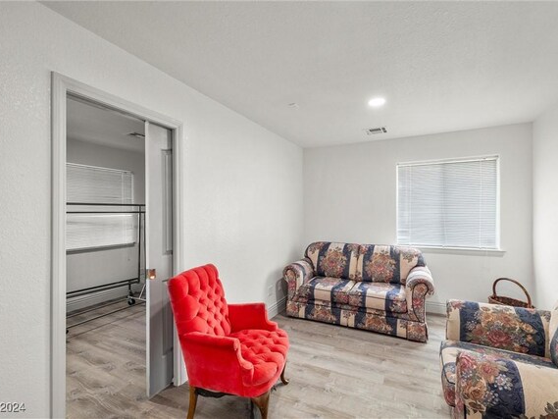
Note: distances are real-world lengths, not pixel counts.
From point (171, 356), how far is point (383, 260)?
110 inches

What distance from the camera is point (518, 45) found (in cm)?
176

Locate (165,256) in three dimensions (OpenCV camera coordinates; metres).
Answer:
(-0.93, 0.38, 2.27)

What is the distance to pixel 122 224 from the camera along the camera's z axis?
181 inches

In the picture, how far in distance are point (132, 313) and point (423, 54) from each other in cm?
446

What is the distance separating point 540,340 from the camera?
5.97ft

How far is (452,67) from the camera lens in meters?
2.04

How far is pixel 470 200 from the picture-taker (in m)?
3.68

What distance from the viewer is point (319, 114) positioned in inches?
121

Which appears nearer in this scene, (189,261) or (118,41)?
(118,41)

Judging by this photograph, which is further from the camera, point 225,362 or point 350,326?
point 350,326

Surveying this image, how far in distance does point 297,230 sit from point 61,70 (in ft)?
11.6

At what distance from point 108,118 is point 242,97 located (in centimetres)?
167

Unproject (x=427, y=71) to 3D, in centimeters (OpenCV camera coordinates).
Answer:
(114, -106, 211)

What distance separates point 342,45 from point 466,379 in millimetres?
1950

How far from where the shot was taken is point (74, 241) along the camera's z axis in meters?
3.95

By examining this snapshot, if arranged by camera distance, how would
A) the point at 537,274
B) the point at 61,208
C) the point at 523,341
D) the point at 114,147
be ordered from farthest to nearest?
the point at 114,147 → the point at 537,274 → the point at 523,341 → the point at 61,208

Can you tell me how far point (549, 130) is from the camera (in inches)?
111

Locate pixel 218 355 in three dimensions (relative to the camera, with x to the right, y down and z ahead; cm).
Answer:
(-37, 90, 172)

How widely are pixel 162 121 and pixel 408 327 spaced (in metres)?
3.20

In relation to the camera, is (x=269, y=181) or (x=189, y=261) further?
(x=269, y=181)

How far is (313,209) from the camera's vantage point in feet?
15.3

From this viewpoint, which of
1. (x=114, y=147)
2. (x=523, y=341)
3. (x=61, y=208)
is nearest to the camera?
(x=61, y=208)
